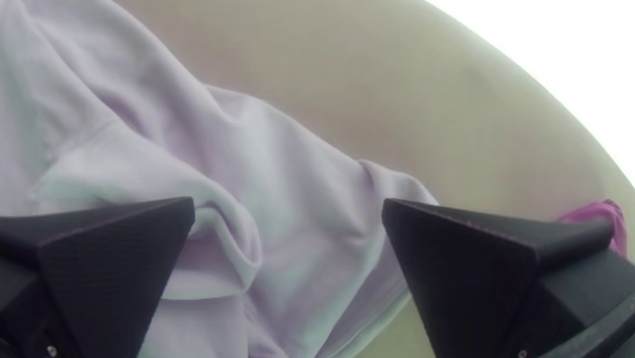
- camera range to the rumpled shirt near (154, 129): 0.147 m
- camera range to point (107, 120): 0.131 m
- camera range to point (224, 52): 0.194 m
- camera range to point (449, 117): 0.197 m
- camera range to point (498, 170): 0.195 m
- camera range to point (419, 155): 0.193 m
